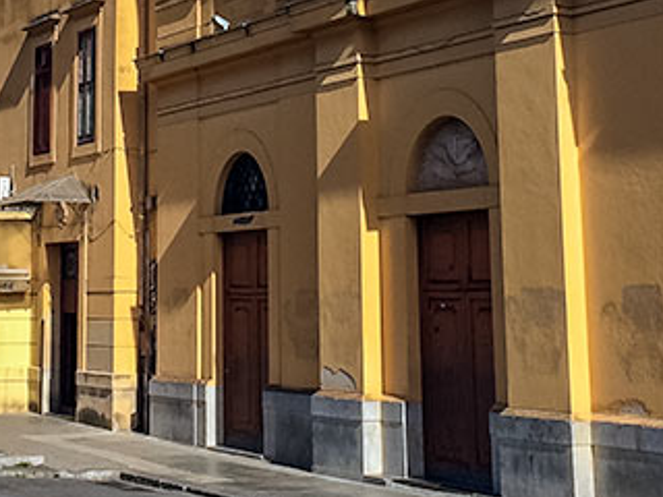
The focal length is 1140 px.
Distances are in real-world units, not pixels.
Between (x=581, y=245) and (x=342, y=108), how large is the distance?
13.2 ft

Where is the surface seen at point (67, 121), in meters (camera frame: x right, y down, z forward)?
(-4.47, -2.17, 20.06)

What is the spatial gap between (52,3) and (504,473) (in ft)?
44.0

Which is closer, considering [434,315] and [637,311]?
[637,311]

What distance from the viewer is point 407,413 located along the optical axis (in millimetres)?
12759

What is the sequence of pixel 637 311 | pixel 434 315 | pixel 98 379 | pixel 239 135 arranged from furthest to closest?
pixel 98 379
pixel 239 135
pixel 434 315
pixel 637 311

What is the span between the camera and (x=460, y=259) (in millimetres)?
12286

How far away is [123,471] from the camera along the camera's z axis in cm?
1417

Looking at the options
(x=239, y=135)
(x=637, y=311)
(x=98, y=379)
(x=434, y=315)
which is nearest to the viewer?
(x=637, y=311)

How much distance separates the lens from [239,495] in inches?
482

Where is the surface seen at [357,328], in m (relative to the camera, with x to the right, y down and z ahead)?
(0.30, 0.91, 13.05)

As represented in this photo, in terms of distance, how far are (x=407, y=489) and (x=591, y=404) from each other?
2807 millimetres

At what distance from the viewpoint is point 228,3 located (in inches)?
641

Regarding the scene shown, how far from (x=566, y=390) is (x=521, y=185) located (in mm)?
2052

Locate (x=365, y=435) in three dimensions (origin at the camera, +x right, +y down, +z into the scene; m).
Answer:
(0.39, 2.13, 12.94)

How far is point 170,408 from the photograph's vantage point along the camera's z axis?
672 inches

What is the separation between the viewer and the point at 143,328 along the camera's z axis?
18.2 meters

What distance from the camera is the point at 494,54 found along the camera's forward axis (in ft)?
38.1

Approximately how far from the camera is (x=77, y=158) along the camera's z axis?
64.5ft

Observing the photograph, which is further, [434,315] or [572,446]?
[434,315]

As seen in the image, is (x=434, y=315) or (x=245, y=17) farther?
(x=245, y=17)

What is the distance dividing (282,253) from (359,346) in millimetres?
2297

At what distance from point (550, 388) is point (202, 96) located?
818 cm
